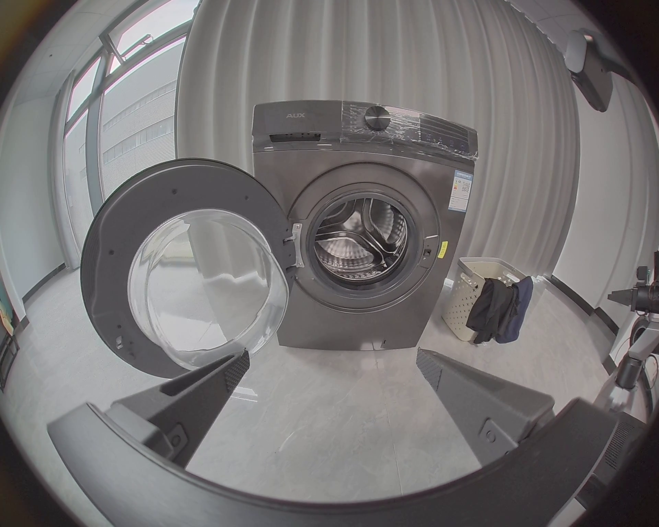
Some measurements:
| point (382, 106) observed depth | 319 millimetres |
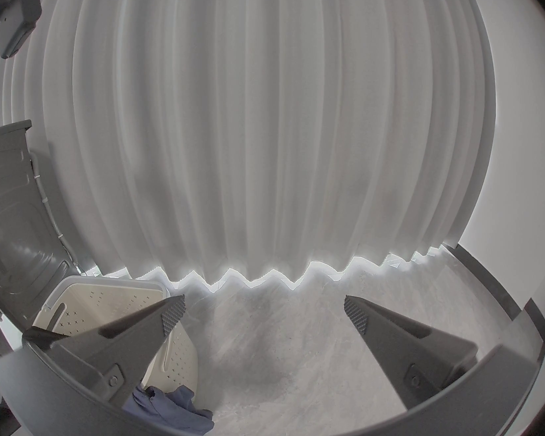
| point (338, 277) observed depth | 817 millimetres |
